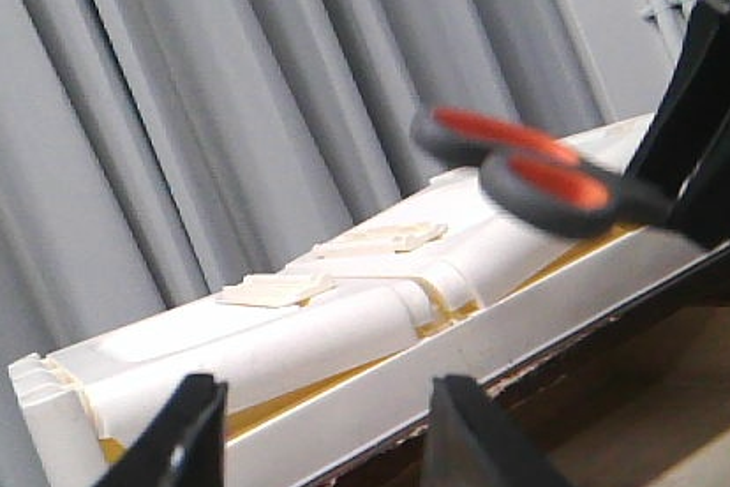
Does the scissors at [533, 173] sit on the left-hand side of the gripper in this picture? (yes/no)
no
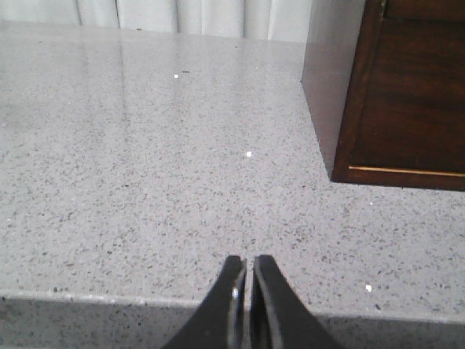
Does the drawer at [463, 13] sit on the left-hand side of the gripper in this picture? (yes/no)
no
